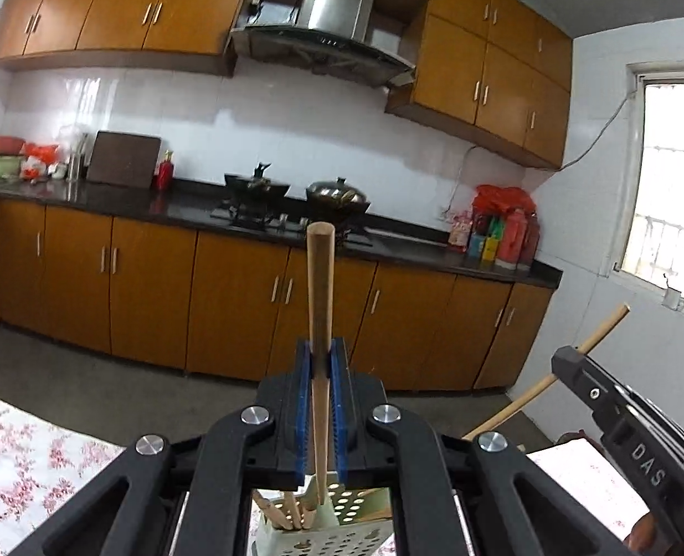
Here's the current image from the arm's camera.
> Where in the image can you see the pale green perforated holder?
(322, 548)
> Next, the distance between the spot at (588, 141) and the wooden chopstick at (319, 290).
They're about 2.23 metres apart.
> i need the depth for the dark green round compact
This image doesn't seem to have a dark green round compact in it.
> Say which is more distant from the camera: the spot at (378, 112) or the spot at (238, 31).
I'd go with the spot at (378, 112).
